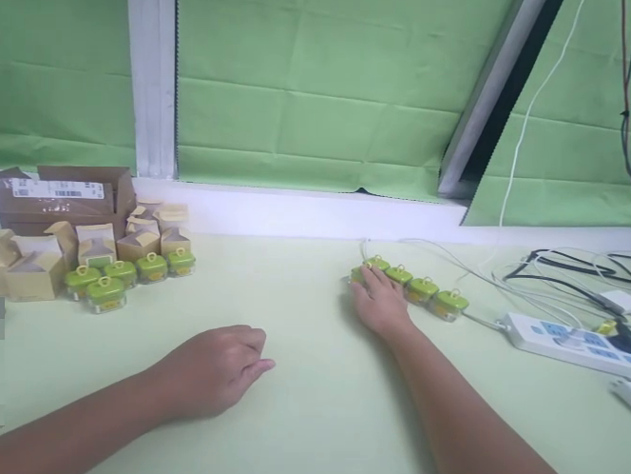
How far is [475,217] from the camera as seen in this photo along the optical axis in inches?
33.84

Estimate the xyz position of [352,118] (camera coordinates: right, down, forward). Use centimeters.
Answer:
(8.9, -37.4, 69.1)

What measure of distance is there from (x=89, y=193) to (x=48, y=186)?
65mm

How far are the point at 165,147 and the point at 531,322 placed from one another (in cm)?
82.0

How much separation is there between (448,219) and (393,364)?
1.942 feet

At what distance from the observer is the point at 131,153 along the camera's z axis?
0.67m

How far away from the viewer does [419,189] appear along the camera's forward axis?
2.964ft

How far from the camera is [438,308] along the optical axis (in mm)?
570

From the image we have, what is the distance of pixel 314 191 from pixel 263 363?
51.3cm

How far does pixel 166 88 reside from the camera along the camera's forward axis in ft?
1.78

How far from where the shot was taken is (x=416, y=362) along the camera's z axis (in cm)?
40.4

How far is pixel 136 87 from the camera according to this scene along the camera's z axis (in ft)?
1.74

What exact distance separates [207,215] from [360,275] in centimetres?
38.7

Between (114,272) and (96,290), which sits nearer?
(96,290)

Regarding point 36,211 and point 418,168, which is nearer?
point 36,211

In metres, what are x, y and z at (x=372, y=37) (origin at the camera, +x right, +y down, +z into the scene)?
(0.120, -0.540, 0.564)

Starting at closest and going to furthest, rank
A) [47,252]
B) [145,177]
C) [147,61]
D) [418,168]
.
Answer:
[47,252] < [147,61] < [145,177] < [418,168]

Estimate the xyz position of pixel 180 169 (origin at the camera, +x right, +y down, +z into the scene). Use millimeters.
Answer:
(-325, -213, 681)

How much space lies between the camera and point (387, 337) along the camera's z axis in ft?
1.46

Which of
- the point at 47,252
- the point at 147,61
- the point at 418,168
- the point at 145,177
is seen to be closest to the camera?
the point at 47,252

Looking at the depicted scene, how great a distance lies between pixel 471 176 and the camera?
86.7 centimetres

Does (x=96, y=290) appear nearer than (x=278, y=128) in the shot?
Yes

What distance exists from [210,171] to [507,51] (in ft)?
2.51
